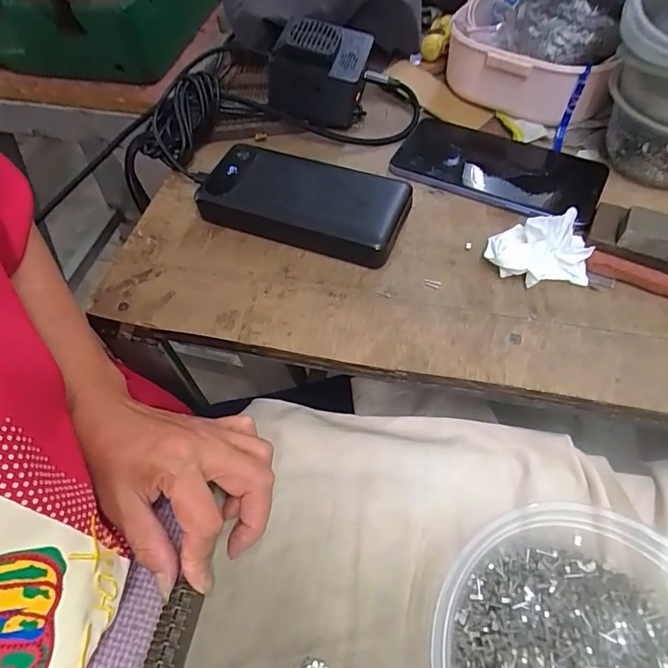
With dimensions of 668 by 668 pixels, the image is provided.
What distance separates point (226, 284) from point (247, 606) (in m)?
0.205

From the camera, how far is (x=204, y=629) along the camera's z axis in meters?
0.243

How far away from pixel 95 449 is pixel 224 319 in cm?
11.6

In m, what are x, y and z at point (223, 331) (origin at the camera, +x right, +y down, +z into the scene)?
(-0.075, -0.002, 0.315)

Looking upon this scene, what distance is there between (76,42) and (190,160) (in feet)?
0.845

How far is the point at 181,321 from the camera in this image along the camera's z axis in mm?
326

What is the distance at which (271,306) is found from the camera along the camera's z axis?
0.325 meters

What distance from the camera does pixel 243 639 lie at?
24.2 cm

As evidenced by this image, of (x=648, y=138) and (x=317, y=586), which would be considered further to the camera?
(x=648, y=138)

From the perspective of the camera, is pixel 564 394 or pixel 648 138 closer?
pixel 564 394

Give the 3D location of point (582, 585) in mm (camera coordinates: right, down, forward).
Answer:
(123, 125, 231)

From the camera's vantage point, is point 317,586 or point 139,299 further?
point 139,299

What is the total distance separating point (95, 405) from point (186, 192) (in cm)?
20.5

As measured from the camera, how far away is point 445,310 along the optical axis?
316 mm

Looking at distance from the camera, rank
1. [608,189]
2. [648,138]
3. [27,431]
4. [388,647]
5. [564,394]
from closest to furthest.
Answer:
[27,431] → [388,647] → [564,394] → [648,138] → [608,189]

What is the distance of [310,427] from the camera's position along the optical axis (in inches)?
12.46

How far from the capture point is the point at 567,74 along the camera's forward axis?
0.358 m

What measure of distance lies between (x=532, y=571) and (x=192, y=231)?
1.054 feet

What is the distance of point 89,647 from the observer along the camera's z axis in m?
0.219

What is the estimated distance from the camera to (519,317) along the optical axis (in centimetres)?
31.1

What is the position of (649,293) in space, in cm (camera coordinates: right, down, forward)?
(21.4, -2.7, 31.7)

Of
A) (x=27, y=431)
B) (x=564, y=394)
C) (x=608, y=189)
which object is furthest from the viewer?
(x=608, y=189)

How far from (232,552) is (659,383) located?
0.270 meters
